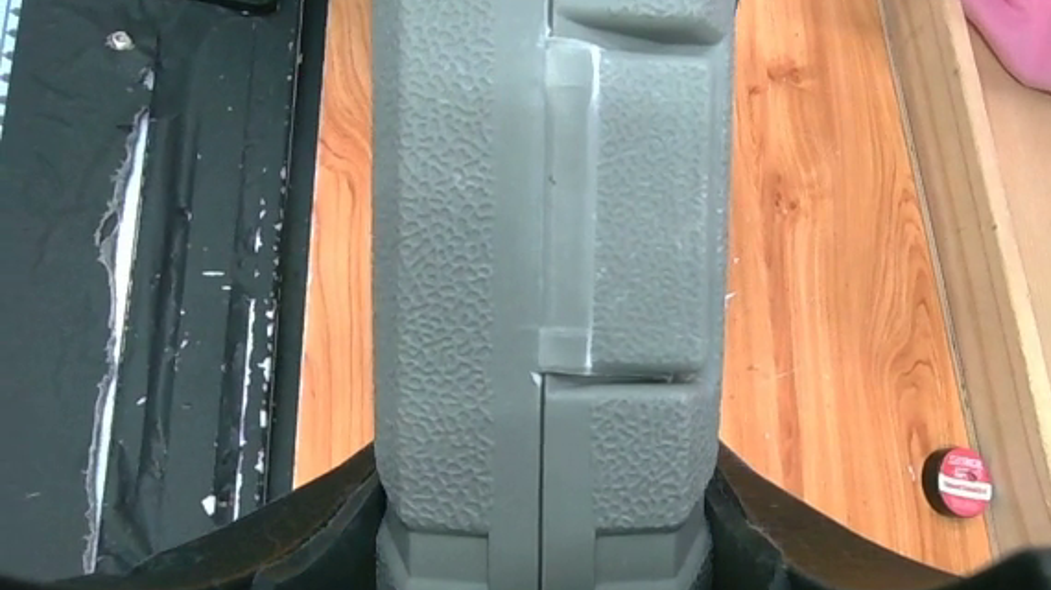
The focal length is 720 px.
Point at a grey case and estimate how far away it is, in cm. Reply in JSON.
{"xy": [555, 45], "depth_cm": 8.8}
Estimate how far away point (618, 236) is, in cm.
8.9
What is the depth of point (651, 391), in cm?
9.0
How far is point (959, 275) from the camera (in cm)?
45.6
